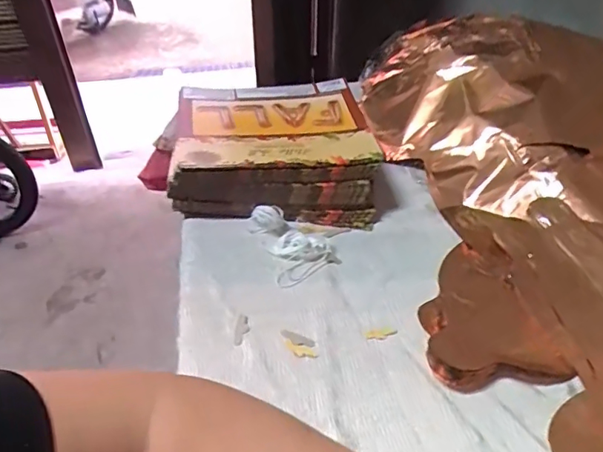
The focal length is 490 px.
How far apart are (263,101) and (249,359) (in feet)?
0.986

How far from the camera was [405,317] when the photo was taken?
0.420 metres

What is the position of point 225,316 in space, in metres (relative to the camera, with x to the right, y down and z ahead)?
(-0.062, 0.074, 0.401)

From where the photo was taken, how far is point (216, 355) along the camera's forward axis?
0.379 meters

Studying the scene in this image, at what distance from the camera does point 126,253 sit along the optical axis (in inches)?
59.80

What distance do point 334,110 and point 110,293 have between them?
1073mm

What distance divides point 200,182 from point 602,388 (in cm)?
36.7

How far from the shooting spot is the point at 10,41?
1.839 meters

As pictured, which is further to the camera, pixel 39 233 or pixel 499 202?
pixel 39 233

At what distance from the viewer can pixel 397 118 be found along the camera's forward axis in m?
0.606

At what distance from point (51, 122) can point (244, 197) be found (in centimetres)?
215.3

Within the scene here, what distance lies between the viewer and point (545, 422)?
0.355m

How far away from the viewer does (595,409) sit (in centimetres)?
36.0

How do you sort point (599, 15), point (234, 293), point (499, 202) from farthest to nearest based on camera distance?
point (599, 15), point (499, 202), point (234, 293)

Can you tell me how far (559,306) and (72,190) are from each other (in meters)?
1.687

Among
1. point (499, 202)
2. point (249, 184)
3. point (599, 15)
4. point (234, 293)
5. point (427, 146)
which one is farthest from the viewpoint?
point (599, 15)

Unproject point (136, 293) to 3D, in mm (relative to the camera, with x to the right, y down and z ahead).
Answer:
(-457, 188, 1348)

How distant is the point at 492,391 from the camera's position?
0.371 metres

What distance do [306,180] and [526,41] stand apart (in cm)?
30.9

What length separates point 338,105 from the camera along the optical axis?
0.535 metres

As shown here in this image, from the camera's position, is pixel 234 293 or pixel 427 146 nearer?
pixel 234 293

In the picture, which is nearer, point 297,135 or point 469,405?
point 469,405

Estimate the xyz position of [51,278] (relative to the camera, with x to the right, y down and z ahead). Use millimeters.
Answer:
(-782, 163, 1514)
